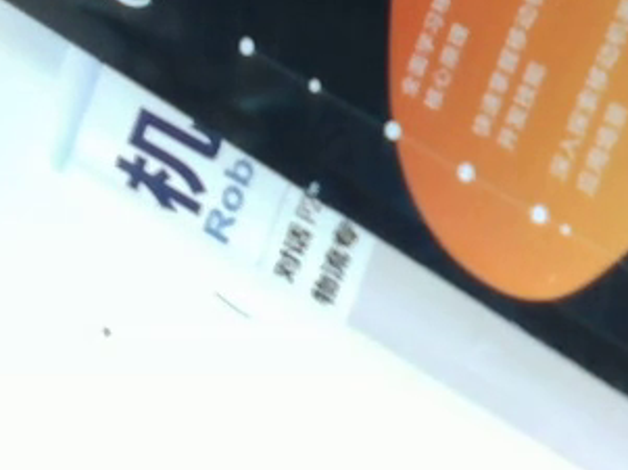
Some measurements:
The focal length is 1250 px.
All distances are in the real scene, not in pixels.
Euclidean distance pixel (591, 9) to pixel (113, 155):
4.9 in
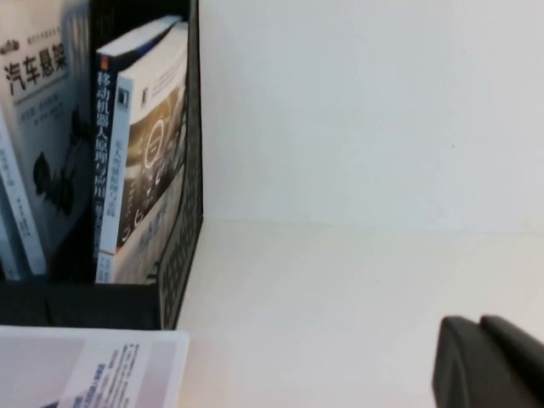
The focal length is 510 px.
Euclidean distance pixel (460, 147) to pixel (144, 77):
15.9 in
